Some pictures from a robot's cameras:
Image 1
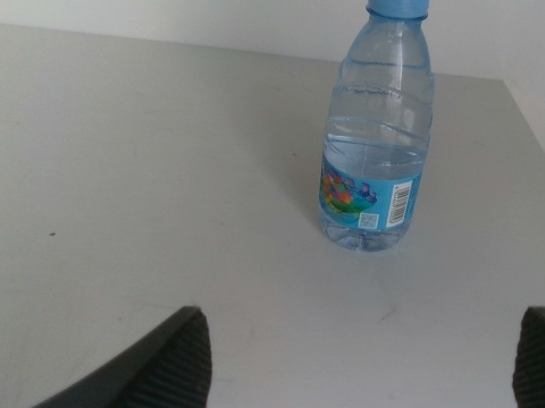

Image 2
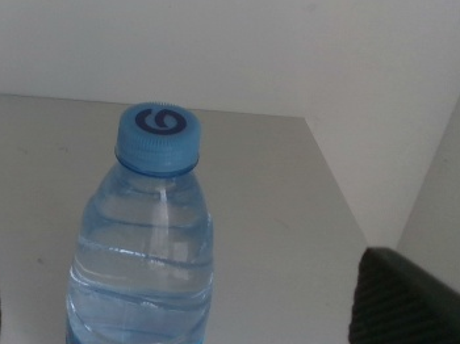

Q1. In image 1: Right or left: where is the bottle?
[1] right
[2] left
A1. 1

